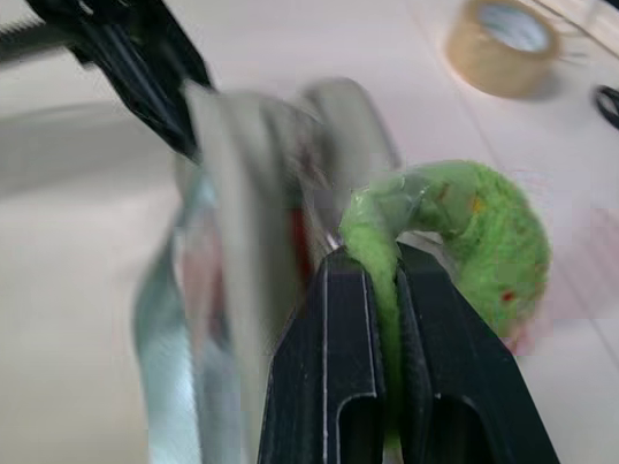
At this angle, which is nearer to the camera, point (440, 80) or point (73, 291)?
point (73, 291)

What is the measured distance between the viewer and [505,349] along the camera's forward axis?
63 mm

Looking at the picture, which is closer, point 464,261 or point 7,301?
point 464,261

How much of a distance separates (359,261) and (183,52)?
14.6cm

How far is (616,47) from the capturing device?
48.9cm

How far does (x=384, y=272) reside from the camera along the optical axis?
7.8 centimetres

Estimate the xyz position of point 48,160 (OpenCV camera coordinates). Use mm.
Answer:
(-175, -48, 308)

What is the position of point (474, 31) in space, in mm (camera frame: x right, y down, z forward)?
(150, -182, 401)

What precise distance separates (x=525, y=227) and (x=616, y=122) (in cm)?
43.2

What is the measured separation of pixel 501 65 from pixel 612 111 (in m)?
0.141

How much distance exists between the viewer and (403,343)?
7.1 centimetres

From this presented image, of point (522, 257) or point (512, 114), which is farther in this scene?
point (512, 114)

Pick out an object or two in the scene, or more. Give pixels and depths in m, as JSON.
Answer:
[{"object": "keychain", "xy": [470, 237], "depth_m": 0.109}]

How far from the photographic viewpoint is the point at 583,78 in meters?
0.471

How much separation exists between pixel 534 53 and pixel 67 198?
403mm

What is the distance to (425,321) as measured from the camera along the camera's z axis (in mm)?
66

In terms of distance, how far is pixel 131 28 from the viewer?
0.179m

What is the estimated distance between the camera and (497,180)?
111 millimetres
